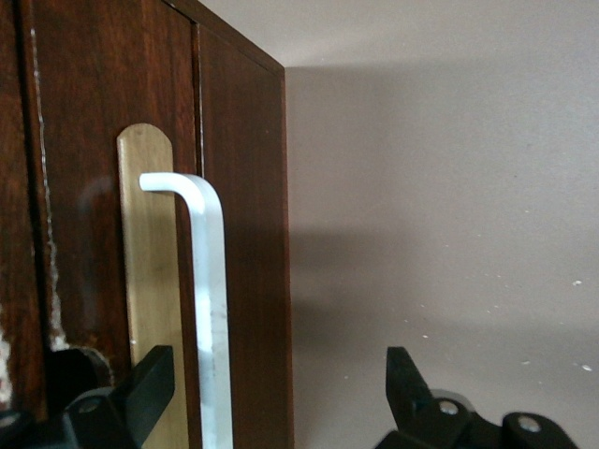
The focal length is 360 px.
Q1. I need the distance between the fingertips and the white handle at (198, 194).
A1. 8.5 cm

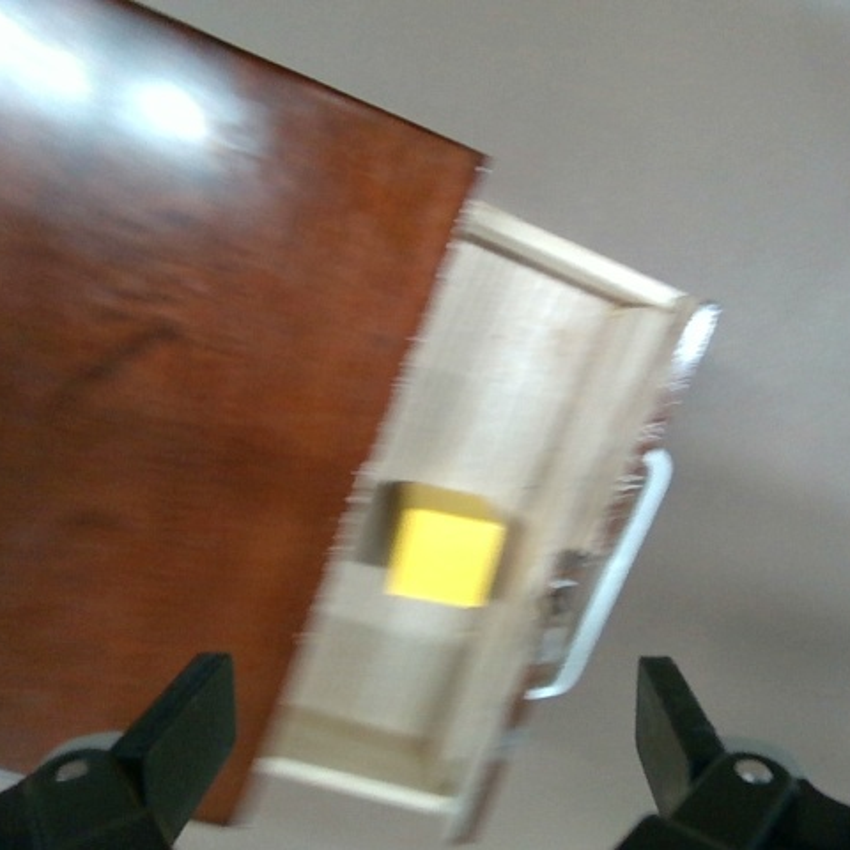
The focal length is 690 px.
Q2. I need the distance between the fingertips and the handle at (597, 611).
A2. 25.0 cm

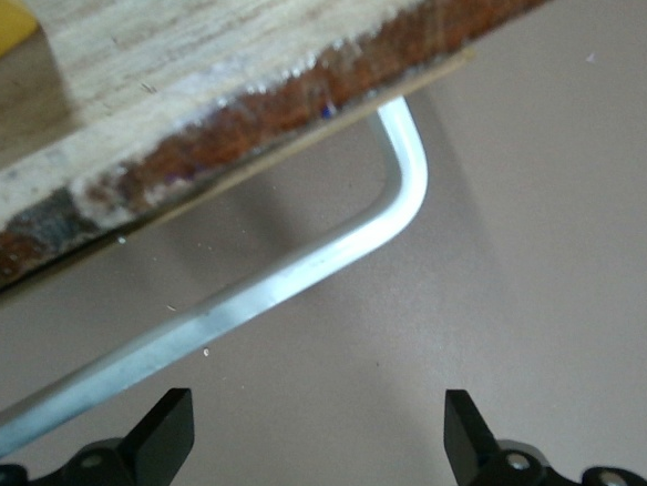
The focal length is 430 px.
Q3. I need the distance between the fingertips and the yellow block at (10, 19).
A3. 15.0 cm

